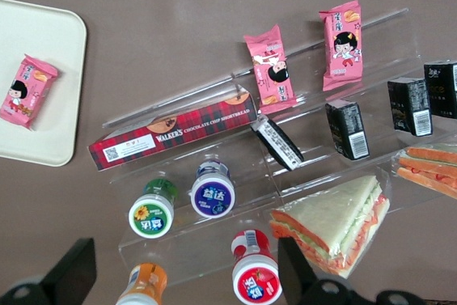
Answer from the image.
> Scanning the picture right to left like Arabic text, which would you reach first, the small yogurt bottles @ x=254, y=277 or the wedge sandwich?
the wedge sandwich
> If a text caption were centered exactly between the wedge sandwich and the small yogurt bottles @ x=254, y=277, on which side of the caption would the small yogurt bottles @ x=254, y=277 be: right or left?
left
> Suppose the wrist-camera picture is spun 180 degrees. Of the small yogurt bottles @ x=254, y=277 or the wedge sandwich, which ends up closer to the image's bottom?
the wedge sandwich
